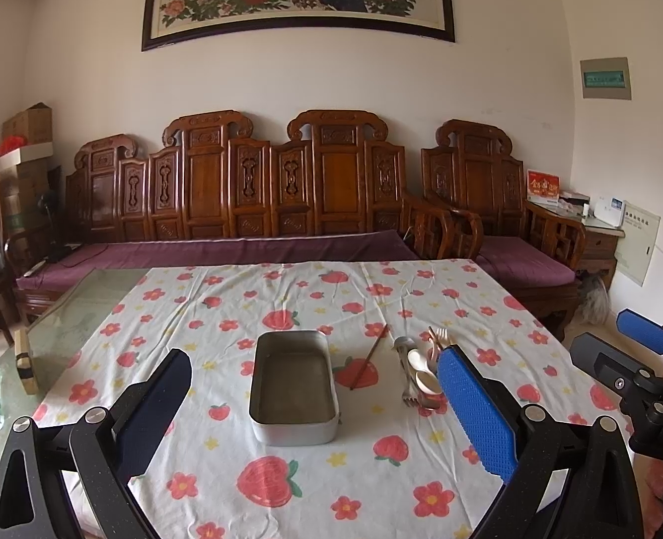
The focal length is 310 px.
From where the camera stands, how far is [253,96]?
1.39 metres

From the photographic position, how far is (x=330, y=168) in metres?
1.50

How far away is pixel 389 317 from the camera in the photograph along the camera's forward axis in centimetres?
68.2

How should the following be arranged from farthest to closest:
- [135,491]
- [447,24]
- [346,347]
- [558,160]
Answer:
[558,160]
[447,24]
[346,347]
[135,491]

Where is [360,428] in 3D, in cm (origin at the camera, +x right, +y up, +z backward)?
(4.5, -23.4, -40.7)

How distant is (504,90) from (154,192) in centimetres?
215.7

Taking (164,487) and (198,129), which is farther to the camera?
(198,129)

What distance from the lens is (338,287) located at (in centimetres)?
80.3

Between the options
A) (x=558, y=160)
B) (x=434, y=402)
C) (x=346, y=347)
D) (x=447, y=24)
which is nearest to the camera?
(x=434, y=402)

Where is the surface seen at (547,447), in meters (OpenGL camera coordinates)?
(0.054, -0.044, -0.052)

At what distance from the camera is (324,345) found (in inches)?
21.07

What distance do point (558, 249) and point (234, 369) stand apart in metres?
1.61

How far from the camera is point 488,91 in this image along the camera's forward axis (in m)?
1.42

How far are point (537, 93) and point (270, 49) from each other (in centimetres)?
168.4

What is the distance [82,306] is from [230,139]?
44.04 inches

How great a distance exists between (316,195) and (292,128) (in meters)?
0.38

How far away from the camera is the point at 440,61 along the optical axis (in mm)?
1358

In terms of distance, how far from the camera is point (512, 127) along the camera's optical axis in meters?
1.51

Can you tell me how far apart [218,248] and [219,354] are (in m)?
0.91

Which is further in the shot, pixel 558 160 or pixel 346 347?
pixel 558 160

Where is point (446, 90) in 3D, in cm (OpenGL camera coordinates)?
(66.4, 100.2, -142.8)

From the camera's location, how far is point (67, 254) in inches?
49.87

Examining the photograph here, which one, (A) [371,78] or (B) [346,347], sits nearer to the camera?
(B) [346,347]
